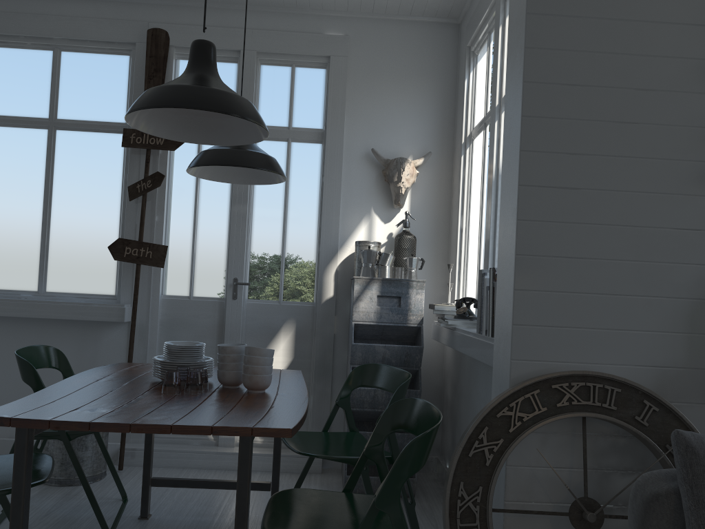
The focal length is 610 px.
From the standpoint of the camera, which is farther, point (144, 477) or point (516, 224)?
point (144, 477)

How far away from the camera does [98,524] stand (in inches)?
138

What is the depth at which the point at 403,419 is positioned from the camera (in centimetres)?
257

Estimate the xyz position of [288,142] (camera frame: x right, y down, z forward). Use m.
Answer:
(-0.52, -1.08, 4.96)

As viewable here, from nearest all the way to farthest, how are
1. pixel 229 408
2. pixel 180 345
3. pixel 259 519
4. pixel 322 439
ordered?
pixel 229 408 < pixel 180 345 < pixel 322 439 < pixel 259 519

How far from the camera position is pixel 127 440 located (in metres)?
4.80

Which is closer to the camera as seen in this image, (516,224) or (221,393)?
(516,224)

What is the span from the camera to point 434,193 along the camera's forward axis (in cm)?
496

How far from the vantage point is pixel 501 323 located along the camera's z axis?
8.99ft

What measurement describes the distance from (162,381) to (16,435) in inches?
37.4

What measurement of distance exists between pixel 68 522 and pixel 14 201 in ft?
8.73

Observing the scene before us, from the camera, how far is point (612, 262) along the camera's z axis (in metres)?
2.60

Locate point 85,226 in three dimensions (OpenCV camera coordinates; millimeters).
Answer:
(-2150, -391, 4906)

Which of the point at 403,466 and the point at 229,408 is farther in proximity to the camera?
the point at 229,408

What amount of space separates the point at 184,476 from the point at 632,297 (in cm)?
335

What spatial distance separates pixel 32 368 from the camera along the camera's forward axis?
326 centimetres

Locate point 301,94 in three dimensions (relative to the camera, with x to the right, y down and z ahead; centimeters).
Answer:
(-41, -148, 500)

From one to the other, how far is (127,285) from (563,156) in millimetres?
3537

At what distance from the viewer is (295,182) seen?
4976mm

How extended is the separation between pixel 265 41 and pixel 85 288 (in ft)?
8.04

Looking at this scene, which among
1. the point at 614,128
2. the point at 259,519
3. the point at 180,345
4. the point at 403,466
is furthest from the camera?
the point at 259,519

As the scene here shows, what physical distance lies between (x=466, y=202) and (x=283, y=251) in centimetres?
150

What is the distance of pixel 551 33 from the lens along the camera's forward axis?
2.62 meters
